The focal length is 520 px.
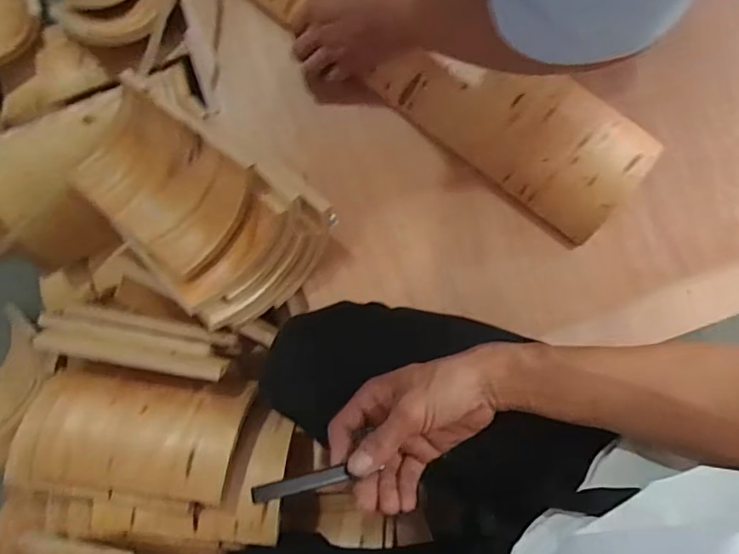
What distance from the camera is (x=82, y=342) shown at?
1.999ft

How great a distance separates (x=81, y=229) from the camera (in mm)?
669

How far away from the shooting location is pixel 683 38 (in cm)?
57.5

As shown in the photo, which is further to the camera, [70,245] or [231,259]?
[70,245]

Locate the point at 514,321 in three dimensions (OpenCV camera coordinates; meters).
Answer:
(0.167, 0.051, 0.594)

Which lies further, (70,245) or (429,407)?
(70,245)

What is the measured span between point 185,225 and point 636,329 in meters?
0.501

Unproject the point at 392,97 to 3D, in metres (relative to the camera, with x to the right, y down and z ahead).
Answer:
(0.027, -0.210, 0.610)

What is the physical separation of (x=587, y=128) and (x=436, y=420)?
373mm

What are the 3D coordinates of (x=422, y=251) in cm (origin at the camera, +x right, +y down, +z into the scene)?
(6.2, -3.0, 61.1)

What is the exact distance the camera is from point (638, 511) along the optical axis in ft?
1.072

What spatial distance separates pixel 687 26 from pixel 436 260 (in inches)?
15.02

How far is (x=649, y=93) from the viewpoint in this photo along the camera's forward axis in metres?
0.576

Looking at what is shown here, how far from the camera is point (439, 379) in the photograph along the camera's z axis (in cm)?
38.3

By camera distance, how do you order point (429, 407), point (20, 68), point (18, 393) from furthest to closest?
point (20, 68) → point (18, 393) → point (429, 407)

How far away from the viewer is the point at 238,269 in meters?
0.554

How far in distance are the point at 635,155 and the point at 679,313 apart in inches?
7.09

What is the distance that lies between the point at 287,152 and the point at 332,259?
0.139 meters

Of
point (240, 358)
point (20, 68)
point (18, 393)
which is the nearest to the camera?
point (240, 358)

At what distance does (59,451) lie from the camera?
54.4 cm

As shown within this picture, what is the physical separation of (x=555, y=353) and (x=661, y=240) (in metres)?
0.284

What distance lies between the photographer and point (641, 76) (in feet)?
1.892
